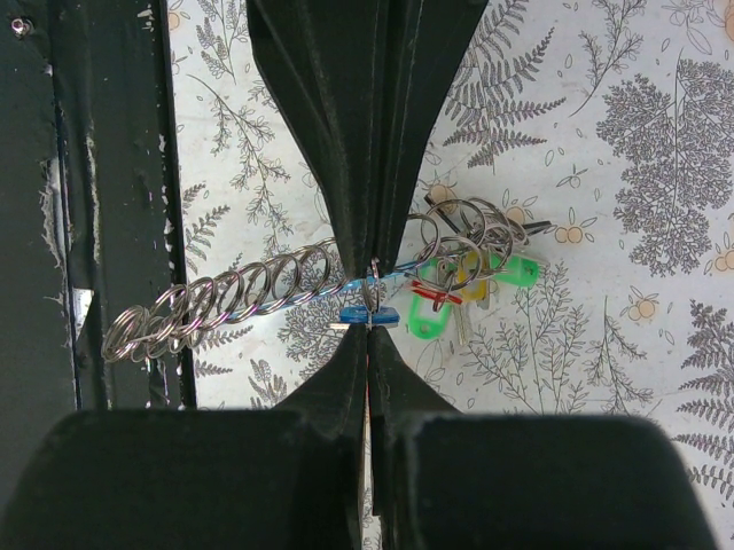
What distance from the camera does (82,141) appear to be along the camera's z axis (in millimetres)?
262

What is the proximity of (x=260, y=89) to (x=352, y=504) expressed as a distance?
256 mm

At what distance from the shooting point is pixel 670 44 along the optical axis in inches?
10.42

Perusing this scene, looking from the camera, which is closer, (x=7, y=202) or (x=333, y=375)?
(x=333, y=375)

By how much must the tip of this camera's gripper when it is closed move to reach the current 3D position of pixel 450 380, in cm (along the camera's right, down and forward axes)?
(4.7, 4.0, 11.2)

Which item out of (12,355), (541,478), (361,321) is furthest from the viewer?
(12,355)

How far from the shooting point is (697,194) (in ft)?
0.863

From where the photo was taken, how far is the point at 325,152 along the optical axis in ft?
0.424

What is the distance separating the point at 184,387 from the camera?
261 mm

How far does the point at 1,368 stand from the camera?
0.256m

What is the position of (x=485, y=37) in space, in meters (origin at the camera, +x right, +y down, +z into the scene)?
(0.068, -0.145, 0.265)

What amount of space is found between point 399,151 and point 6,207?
0.875 feet

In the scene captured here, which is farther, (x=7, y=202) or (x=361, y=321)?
(x=7, y=202)

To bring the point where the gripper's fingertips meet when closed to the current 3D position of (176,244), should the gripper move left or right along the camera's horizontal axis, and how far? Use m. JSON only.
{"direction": "left", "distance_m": 0.114}

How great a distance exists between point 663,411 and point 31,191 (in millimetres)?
391

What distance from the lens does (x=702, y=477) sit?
0.852 ft

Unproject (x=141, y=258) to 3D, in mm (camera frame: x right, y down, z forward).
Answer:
(-134, -13, 261)

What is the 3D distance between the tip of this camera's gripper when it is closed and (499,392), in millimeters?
143

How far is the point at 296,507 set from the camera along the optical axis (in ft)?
0.116

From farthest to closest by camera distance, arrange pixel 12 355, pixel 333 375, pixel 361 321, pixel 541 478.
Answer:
1. pixel 12 355
2. pixel 361 321
3. pixel 333 375
4. pixel 541 478

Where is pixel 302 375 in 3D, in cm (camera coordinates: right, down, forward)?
(-4.0, 5.5, 26.1)

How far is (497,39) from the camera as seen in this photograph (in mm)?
265

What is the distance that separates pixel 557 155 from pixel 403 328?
0.449ft

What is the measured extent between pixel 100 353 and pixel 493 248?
0.236m

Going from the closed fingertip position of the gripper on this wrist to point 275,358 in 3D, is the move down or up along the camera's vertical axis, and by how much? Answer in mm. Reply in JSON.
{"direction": "down", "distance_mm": 27}

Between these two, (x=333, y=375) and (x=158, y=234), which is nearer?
(x=333, y=375)

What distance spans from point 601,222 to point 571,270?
0.034 meters
